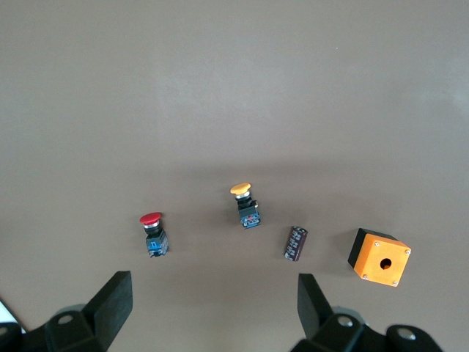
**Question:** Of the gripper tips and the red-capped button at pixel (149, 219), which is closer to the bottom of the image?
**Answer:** The gripper tips

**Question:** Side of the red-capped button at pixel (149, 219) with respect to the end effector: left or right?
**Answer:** Left

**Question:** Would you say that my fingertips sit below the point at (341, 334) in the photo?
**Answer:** No

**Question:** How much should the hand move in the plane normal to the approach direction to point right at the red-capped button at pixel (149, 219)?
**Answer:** 14.8 cm left, 6.1 cm down

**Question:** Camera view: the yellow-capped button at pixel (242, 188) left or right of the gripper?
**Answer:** Right

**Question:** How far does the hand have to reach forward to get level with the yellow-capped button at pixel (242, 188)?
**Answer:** Approximately 35.6 cm

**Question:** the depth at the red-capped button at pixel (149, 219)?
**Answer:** Approximately 52.7 cm

